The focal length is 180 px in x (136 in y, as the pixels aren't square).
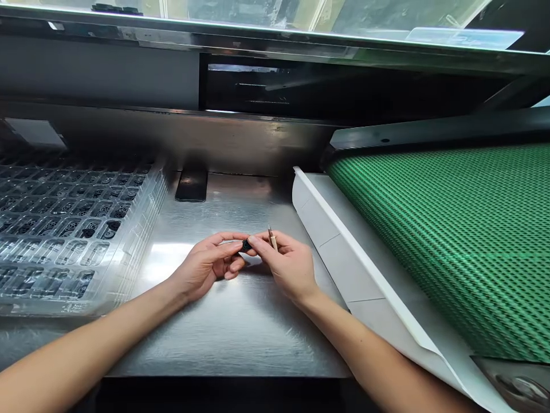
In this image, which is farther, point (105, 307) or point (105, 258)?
point (105, 258)

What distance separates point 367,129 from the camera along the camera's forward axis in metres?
0.472

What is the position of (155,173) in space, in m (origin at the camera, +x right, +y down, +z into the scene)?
(-0.267, -0.102, 0.347)

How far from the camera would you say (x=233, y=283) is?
31.1cm

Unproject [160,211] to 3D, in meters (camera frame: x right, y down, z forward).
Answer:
(-0.265, 0.016, 0.365)

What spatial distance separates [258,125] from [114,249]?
45.0 centimetres

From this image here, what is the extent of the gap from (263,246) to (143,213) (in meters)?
0.230

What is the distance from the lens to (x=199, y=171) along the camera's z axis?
1.678ft

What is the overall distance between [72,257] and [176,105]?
0.450m

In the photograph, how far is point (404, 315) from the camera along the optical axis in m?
0.267

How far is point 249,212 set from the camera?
0.460m

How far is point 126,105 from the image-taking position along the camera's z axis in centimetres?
29.9

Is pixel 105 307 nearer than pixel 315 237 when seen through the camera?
Yes

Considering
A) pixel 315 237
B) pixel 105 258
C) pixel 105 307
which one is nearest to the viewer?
pixel 105 307

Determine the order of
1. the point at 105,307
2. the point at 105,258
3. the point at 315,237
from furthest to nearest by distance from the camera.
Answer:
the point at 315,237, the point at 105,258, the point at 105,307

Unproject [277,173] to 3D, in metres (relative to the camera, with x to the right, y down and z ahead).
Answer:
(0.002, -0.144, 0.617)

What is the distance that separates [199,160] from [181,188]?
0.159 meters

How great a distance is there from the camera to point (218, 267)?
28.8 cm

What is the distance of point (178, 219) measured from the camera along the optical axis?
1.204 feet

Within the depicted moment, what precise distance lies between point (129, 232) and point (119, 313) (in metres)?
0.146

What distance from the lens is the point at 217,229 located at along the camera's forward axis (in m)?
0.391

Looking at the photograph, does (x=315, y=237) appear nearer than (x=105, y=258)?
No

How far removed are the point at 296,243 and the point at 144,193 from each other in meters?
0.315
